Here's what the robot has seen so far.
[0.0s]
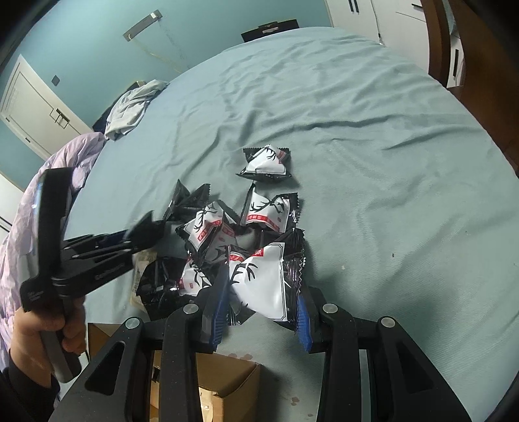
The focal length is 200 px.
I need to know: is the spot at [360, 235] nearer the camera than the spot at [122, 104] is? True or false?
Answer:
True.
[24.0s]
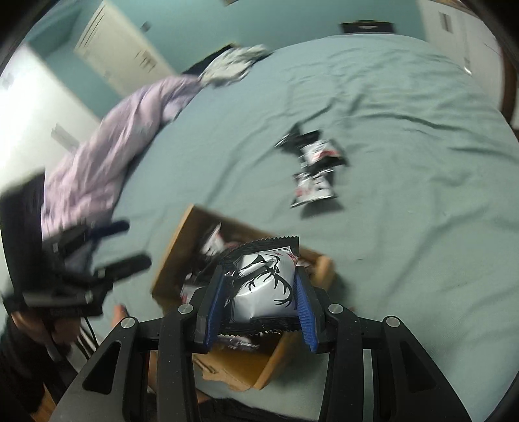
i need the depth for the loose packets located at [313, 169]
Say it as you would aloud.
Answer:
Twenty-five centimetres.
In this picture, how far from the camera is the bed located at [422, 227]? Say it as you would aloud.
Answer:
Seventeen centimetres.
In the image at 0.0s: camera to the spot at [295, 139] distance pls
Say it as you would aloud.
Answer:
Twenty-three centimetres.
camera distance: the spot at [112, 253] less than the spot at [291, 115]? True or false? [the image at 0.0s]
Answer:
True.
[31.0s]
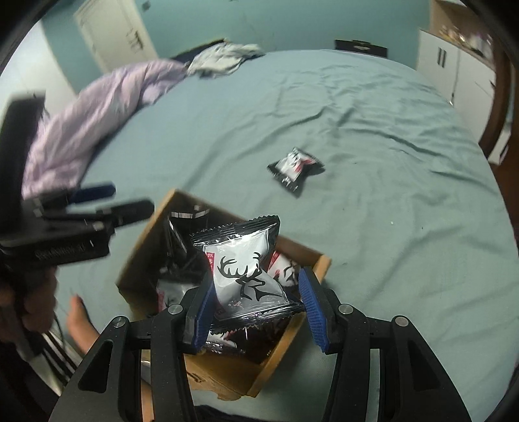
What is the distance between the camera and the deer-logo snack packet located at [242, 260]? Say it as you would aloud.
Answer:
Eleven centimetres.
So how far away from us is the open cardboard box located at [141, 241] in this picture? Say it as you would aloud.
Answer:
Nineteen centimetres.
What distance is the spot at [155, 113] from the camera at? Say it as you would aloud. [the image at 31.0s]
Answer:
Fifty-two centimetres.
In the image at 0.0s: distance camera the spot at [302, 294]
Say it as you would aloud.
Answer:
Nine centimetres.
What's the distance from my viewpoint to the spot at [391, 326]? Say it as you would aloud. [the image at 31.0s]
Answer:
Six centimetres.
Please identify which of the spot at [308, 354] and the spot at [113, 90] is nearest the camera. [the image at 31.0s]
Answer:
The spot at [308, 354].
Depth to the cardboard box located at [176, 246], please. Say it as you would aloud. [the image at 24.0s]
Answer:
Twenty-three centimetres.
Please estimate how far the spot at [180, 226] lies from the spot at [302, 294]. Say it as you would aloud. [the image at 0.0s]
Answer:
Sixteen centimetres.
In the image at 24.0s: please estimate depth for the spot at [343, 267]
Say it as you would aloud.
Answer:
Twenty centimetres.
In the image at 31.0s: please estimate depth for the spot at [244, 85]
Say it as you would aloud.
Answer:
Forty-eight centimetres.
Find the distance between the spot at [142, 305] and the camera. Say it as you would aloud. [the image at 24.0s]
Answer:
Thirty-one centimetres.
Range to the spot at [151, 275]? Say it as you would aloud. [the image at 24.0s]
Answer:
Thirty-three centimetres.
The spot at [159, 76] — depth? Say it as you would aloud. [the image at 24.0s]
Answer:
One hundred sixty-one centimetres.
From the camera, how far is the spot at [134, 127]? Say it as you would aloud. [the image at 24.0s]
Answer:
Fifty-nine centimetres.
